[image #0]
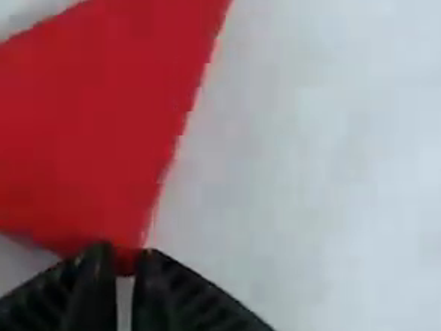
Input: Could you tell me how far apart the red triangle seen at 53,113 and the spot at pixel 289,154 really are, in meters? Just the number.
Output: 0.049
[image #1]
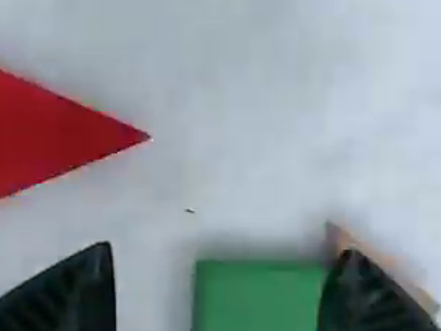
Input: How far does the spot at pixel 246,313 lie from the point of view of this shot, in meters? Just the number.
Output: 0.174
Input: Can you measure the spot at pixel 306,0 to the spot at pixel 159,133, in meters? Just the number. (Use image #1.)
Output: 0.050
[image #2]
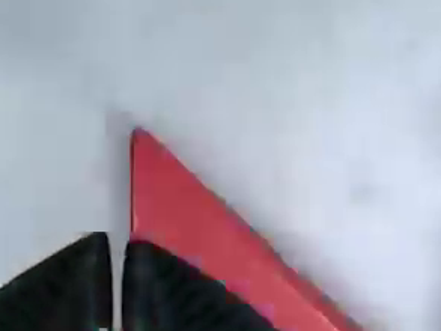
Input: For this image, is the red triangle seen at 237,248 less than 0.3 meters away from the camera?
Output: Yes
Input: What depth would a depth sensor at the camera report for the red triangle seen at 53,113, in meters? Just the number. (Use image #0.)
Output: 0.132
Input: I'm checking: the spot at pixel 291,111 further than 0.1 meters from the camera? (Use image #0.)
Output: Yes
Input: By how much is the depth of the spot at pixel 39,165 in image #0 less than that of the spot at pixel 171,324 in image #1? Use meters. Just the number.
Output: 0.042
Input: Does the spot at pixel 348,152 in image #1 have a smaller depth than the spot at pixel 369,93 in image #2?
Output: No
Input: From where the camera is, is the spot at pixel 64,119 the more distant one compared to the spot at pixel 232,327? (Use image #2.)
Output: Yes
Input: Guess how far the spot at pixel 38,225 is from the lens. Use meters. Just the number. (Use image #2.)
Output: 0.156
